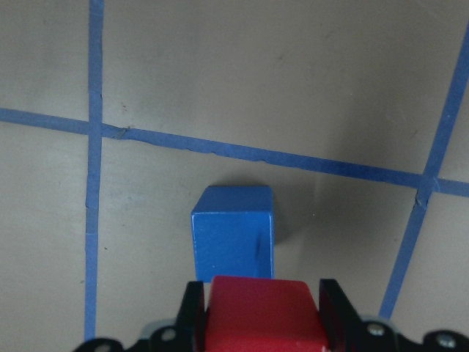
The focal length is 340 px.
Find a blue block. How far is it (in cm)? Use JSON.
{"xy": [233, 215], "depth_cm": 20.2}
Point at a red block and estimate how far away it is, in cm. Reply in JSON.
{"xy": [256, 314], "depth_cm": 14.1}
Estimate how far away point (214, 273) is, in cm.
21.2
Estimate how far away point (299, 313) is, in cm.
14.5
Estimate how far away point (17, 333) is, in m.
0.307
